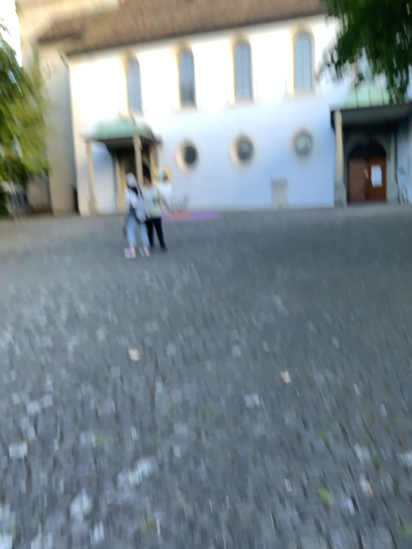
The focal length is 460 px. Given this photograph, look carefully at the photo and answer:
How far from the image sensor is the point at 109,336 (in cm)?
445

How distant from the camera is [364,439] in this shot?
2.34m

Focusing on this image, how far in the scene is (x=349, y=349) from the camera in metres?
3.66

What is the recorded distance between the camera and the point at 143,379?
133 inches

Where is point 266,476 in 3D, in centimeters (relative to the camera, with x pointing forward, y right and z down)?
(211, 28, 95)

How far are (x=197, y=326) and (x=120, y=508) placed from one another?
2.68m

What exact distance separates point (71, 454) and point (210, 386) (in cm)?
107

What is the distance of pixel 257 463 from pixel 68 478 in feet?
2.99

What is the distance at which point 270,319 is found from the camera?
466cm

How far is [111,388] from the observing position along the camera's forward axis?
3.25 m

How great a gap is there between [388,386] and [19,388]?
2.58m

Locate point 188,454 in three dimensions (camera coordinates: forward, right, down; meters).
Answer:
(2.34, -0.08, 0.95)

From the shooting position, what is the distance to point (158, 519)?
74.4 inches

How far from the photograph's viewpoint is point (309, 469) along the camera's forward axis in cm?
213

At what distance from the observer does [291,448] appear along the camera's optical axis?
2.32 metres

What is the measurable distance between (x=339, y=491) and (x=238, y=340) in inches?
85.2

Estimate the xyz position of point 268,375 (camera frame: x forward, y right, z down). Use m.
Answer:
(3.29, 0.45, 0.76)
